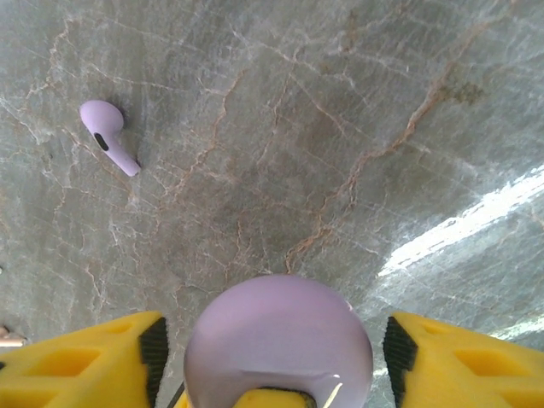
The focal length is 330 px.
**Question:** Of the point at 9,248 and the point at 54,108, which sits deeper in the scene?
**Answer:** the point at 9,248

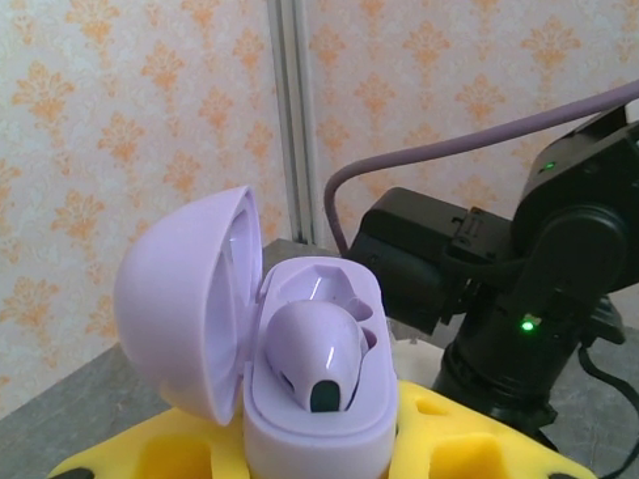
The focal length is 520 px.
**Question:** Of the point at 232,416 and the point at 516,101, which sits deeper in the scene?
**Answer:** the point at 516,101

